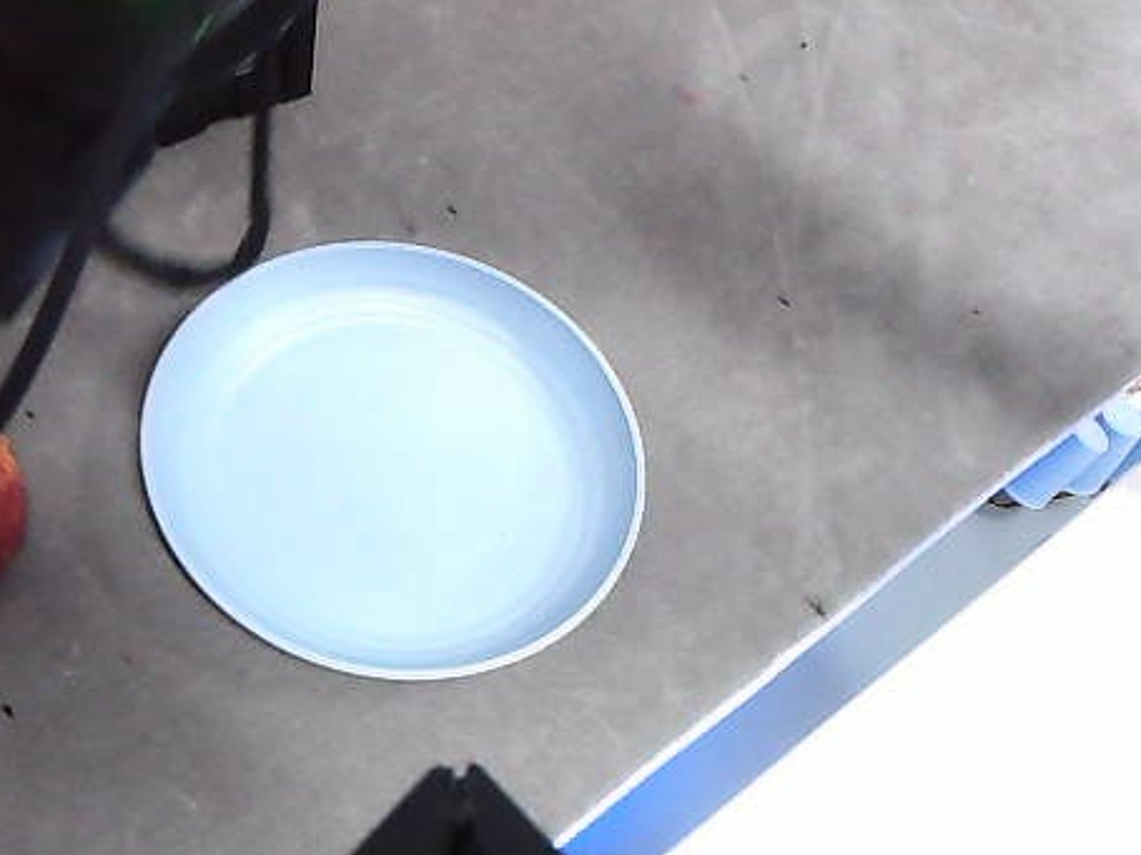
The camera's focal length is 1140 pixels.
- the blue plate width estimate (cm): 20
